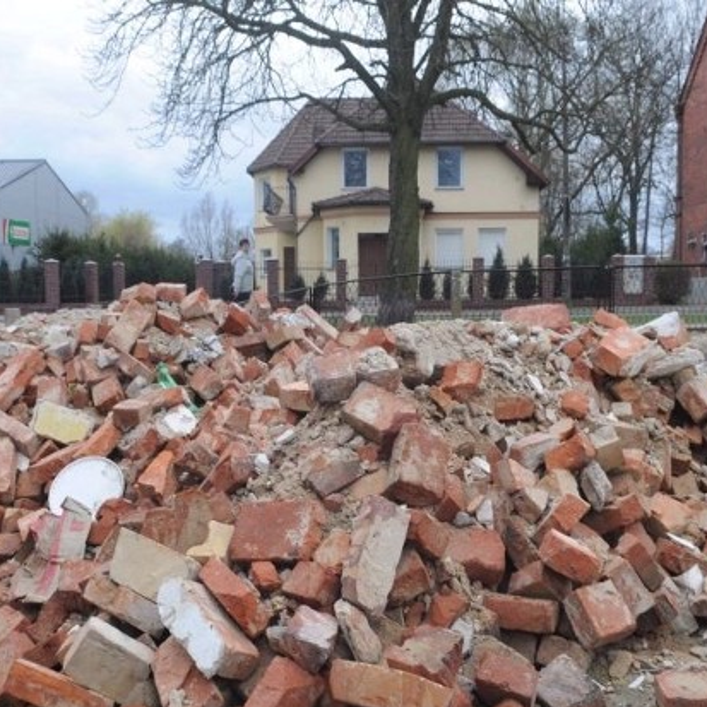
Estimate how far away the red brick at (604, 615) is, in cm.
435.9
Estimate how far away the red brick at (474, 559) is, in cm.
451.6
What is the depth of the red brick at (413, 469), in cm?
457.8
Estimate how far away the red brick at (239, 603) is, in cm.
399.8
